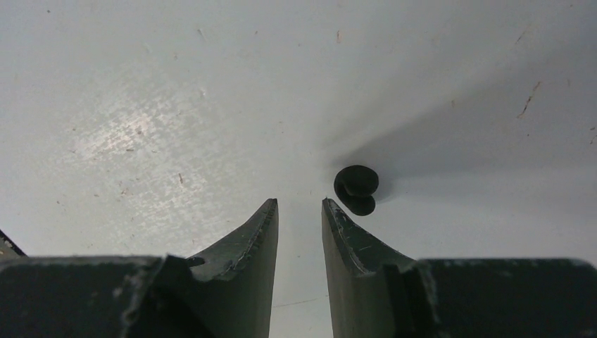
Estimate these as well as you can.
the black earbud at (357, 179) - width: 0.8 inches
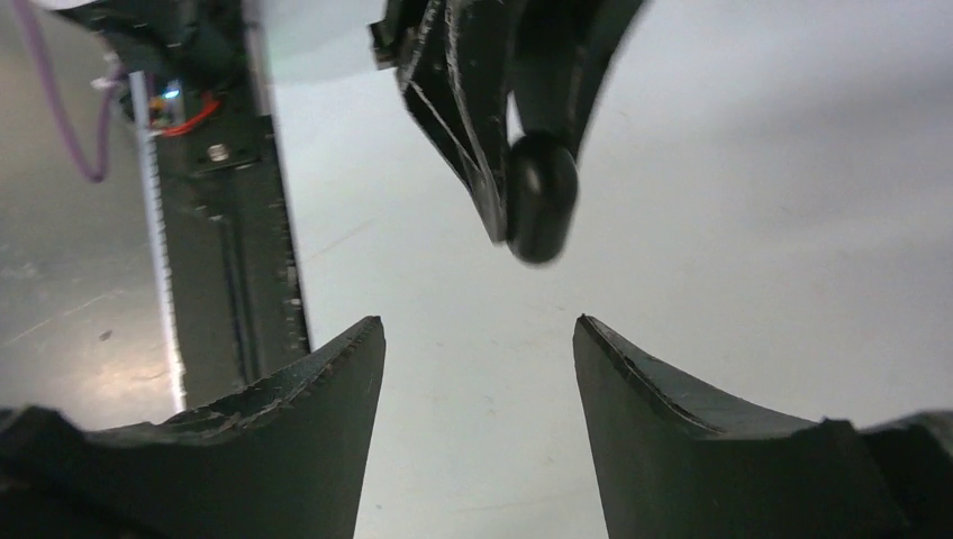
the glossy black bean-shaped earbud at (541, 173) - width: 1.1 inches
